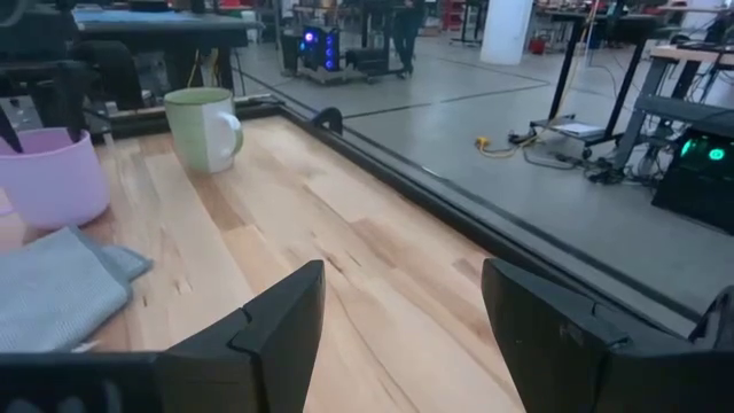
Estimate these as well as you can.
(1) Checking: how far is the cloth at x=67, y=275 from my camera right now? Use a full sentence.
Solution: The distance between the lens and the cloth at x=67, y=275 is 0.320 meters.
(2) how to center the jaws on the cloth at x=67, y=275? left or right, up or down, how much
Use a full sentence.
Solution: Depth aside, aligning with the cloth at x=67, y=275 needs a move of 0.272 meters to the left and 0.112 meters down.
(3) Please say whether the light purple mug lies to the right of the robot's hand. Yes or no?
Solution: no
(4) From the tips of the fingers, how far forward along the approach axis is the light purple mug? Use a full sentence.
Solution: The fingertips would draw even with the light purple mug after a forward move of 0.250 meters.
